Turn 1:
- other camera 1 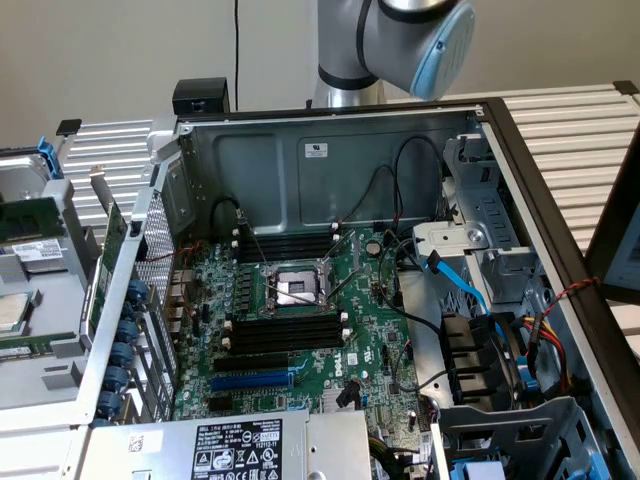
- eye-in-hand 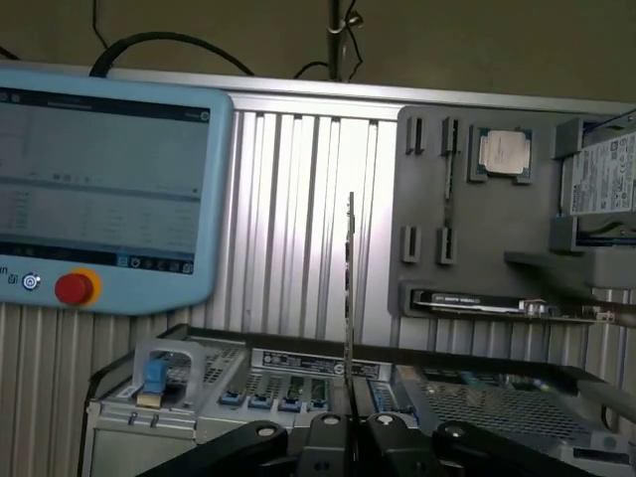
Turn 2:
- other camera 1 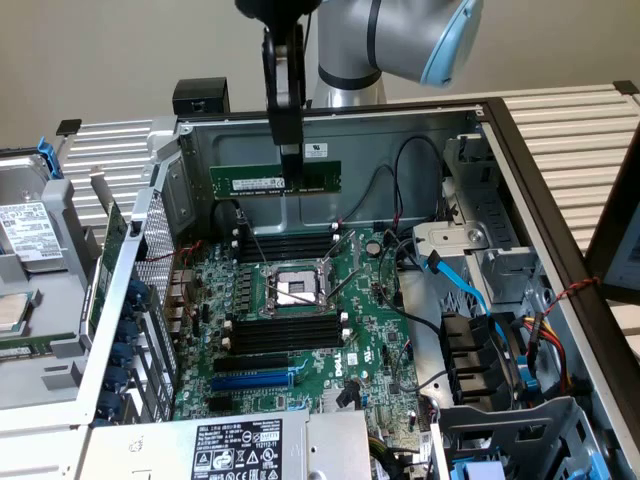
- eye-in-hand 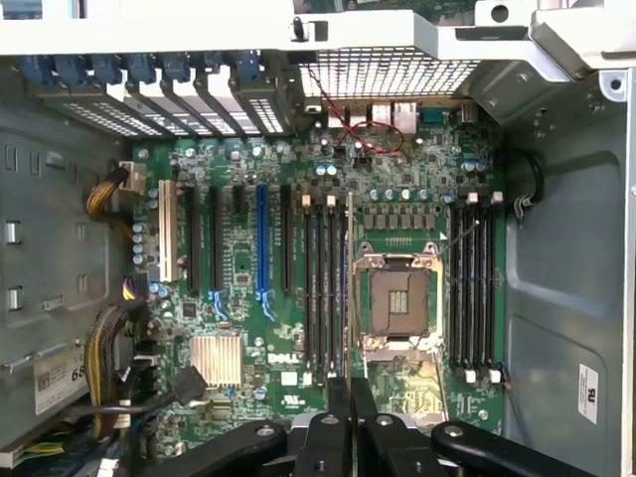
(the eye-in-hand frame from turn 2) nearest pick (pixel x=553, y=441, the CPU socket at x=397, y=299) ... pixel x=553, y=441
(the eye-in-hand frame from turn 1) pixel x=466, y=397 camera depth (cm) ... 32.6
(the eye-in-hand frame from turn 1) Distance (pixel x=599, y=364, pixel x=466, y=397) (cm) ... 19.0
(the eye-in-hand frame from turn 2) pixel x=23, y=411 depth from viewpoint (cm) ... 23.2
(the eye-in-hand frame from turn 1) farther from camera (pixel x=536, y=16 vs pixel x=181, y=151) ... pixel x=536, y=16
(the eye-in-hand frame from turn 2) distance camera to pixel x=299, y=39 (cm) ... 18.5
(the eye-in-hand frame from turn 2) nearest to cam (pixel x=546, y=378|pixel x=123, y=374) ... pixel x=546, y=378
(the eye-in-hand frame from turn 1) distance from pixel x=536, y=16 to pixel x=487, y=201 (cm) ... 121.0
